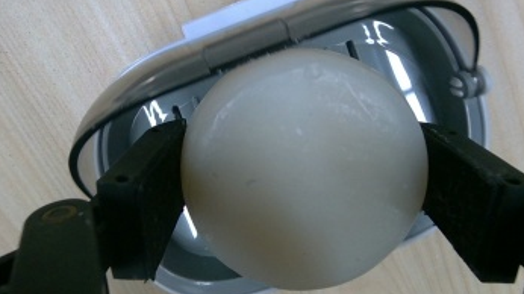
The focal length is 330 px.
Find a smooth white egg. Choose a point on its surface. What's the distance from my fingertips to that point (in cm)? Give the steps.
Where the fingertips would meet: at (296, 140), depth ≈ 11.2 cm
Smooth white egg: at (302, 167), depth ≈ 7.8 cm
Ahead = object depth - fingertip depth = 7.8 - 11.2 = -3.4 cm
Right of the fingertips ≈ -0.1 cm
Down from the fingertips ≈ 0.4 cm
Straight-line distance = √(ahead² + right² + down²) = √((-3.4)² + (-0.1)² + 0.4²) = 3.4 cm
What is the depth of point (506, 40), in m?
0.149
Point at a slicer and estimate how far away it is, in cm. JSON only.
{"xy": [433, 82], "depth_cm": 13.5}
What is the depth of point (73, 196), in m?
0.156
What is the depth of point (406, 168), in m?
0.083
